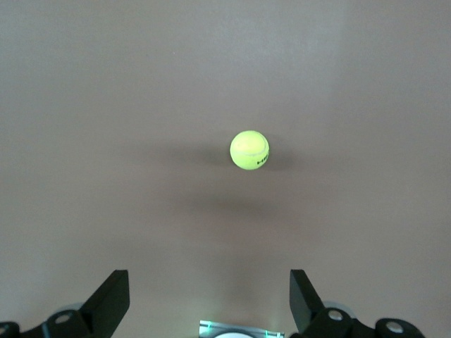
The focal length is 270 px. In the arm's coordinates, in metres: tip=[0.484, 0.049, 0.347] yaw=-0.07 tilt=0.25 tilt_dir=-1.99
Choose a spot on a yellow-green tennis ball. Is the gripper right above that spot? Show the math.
Yellow-green tennis ball: pixel (249, 147)
Spot straight below the gripper: (236, 152)
Error right in the picture ≈ 0.021 m
Error up in the picture ≈ 0.010 m
Picture right, in the arm's axes = (cos(yaw), sin(yaw)) = (cos(-0.07), sin(-0.07)) = (0.998, -0.070)
Picture up, in the arm's axes = (-sin(yaw), cos(yaw)) = (0.070, 0.998)
Move = error right * picture right + error up * picture up = 0.021 * (0.998, -0.070) + 0.010 * (0.070, 0.998) = (0.022, 0.009) m
Goal = tip + move = (0.484, 0.049) + (0.022, 0.009) = (0.506, 0.058) m
Length of the move = sqrt(0.022^2 + 0.009^2) = 0.024 m
Lined up (within 0.02 m)? 0.024 >= 0.02, so no
